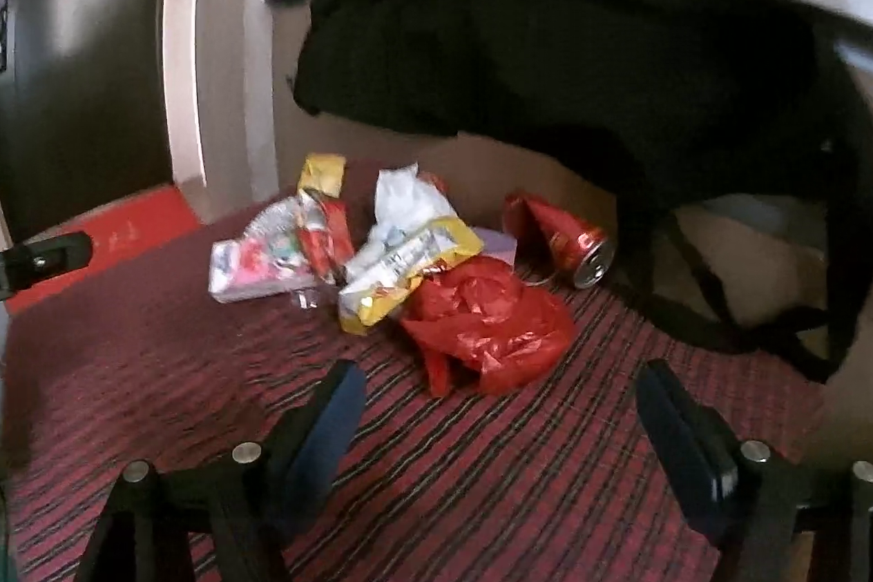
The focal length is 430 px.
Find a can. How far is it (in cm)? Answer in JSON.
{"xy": [581, 252], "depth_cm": 33.9}
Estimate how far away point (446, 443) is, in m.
0.223
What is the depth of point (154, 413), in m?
0.193
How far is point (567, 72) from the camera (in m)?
0.321
